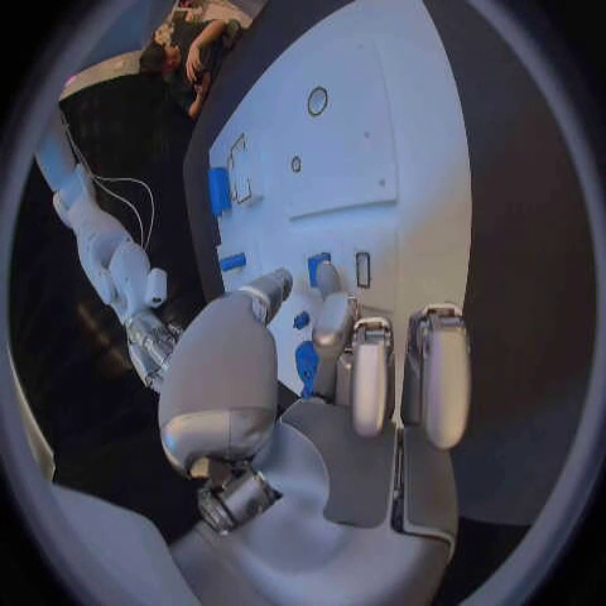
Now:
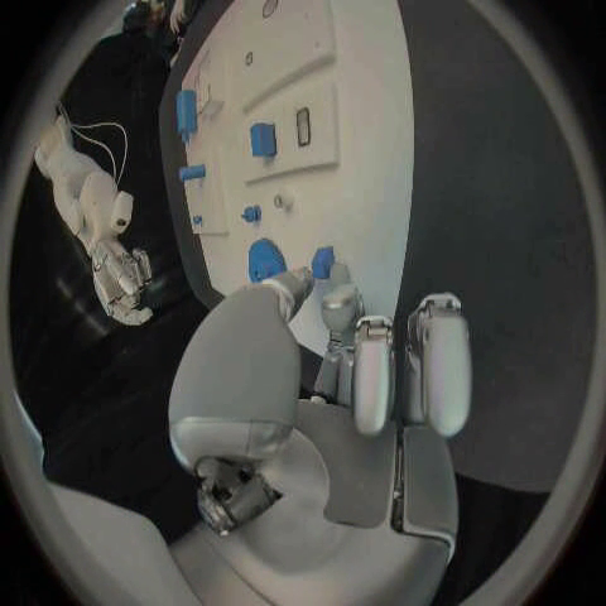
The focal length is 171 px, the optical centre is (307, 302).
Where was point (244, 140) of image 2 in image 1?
[292, 249]
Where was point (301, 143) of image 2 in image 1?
[359, 283]
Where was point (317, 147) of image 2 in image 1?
[376, 292]
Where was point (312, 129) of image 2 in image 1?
[372, 274]
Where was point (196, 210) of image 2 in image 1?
[232, 288]
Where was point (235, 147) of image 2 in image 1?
[281, 251]
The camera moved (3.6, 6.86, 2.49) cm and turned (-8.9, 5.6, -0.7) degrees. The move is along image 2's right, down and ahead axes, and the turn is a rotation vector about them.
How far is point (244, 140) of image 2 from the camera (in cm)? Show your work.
Match in image 1: (292, 249)
Lens distortion: too large to triangulate
Depth ≈ 15.1 cm
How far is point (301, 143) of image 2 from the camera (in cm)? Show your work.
Match in image 1: (359, 283)
Lens distortion: too large to triangulate
Depth ≈ 11.6 cm
